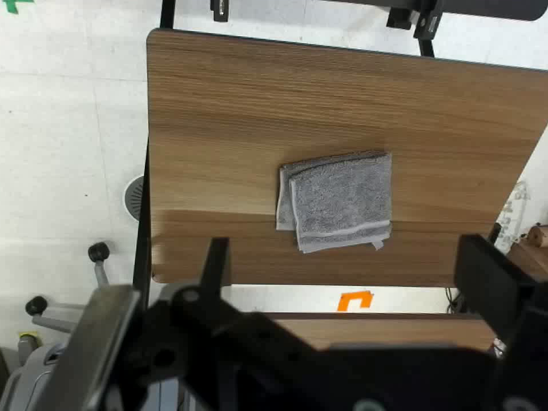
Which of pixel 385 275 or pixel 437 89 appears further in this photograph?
pixel 385 275

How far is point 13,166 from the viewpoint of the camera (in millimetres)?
1493

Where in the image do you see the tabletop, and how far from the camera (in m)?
(262, 97), 0.610 m

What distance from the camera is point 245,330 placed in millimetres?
94

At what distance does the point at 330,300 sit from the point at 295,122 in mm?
1440

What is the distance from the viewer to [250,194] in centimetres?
70.5

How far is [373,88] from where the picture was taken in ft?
2.010

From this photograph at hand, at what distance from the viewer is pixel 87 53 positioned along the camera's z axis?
130.8 centimetres

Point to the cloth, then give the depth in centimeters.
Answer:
[342, 197], 71.2 centimeters

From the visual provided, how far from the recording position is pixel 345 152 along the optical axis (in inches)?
26.46

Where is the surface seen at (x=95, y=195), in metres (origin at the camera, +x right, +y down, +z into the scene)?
(-0.677, -0.038, 1.597)

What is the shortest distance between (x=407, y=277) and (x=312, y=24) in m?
0.854

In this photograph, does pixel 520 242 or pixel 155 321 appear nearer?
pixel 155 321

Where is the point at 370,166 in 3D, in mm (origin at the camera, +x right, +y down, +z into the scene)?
(158, -63, 684)

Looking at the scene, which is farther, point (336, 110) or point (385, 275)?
point (385, 275)

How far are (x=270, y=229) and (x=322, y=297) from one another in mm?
1254

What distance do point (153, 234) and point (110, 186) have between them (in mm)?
944

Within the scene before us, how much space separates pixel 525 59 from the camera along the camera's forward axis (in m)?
1.389

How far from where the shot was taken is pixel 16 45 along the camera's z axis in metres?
1.276
